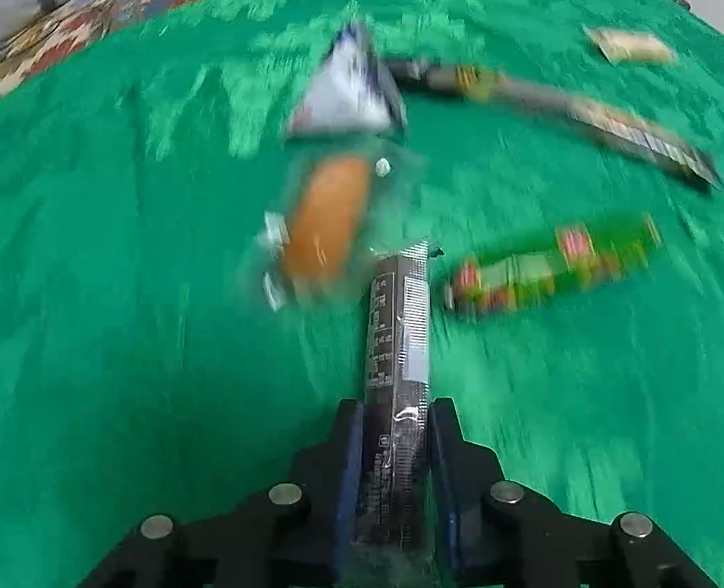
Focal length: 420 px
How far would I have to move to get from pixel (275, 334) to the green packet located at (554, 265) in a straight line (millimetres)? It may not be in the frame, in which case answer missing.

107 mm

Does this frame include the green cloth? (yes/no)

Yes.

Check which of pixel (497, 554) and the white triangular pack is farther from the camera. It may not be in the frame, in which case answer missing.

It would be the white triangular pack.

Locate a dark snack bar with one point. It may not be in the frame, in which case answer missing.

(397, 382)

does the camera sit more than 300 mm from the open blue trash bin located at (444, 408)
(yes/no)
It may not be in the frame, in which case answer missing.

missing

